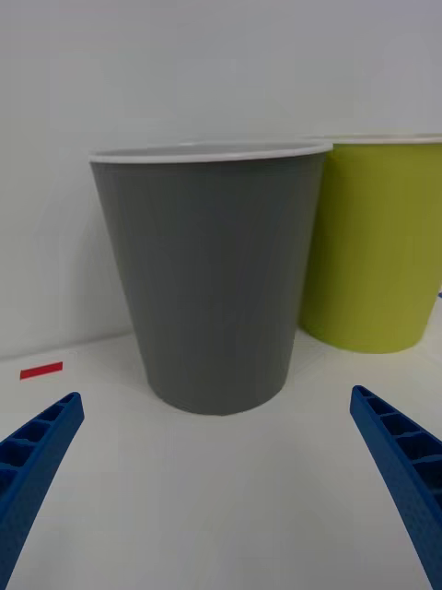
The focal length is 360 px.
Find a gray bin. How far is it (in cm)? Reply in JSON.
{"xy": [212, 269], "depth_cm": 26.6}
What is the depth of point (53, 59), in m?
0.342
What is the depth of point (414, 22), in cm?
46.1
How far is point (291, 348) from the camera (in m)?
0.361
